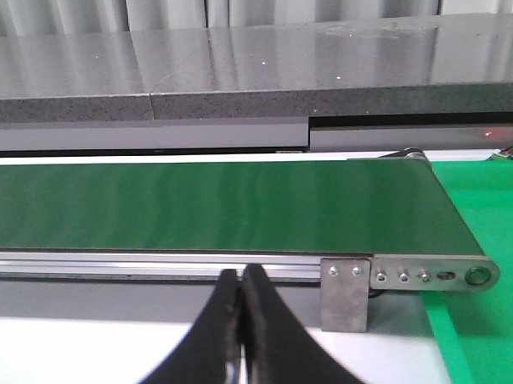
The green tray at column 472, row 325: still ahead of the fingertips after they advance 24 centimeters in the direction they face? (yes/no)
no
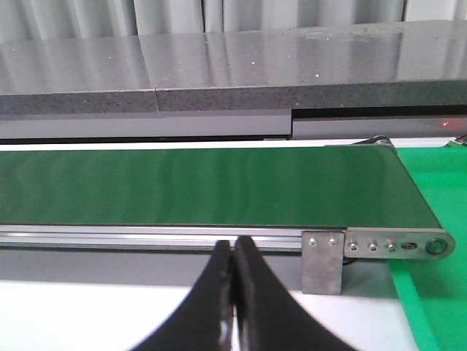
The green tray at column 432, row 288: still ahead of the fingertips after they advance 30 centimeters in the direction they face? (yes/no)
no
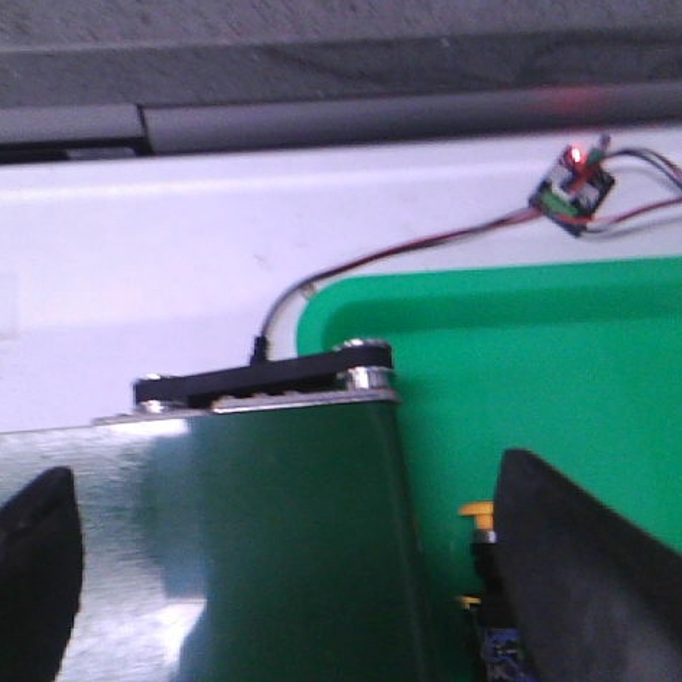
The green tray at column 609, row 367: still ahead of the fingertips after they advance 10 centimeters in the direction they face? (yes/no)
yes
